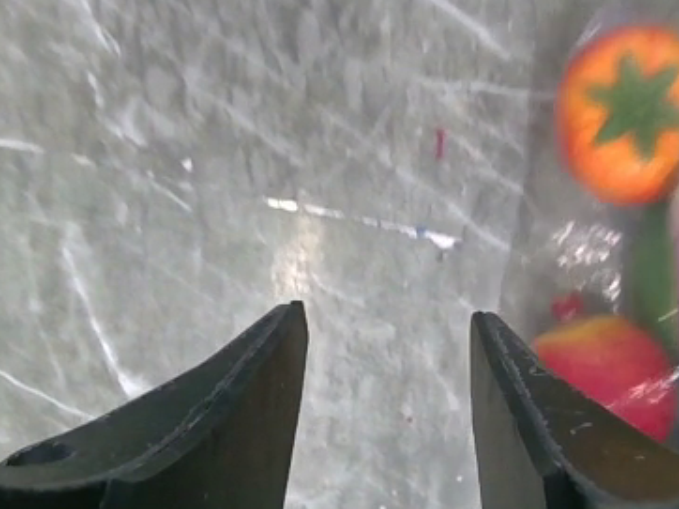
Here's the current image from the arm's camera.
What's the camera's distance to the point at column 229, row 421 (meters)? 0.095 m.
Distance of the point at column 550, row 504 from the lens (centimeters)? 6.3 cm.
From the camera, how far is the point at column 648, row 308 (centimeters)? 32.6 cm.
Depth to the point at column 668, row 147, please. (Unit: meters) 0.296 m.
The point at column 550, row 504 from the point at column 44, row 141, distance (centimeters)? 38.5 cm.
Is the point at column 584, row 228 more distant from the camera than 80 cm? No.
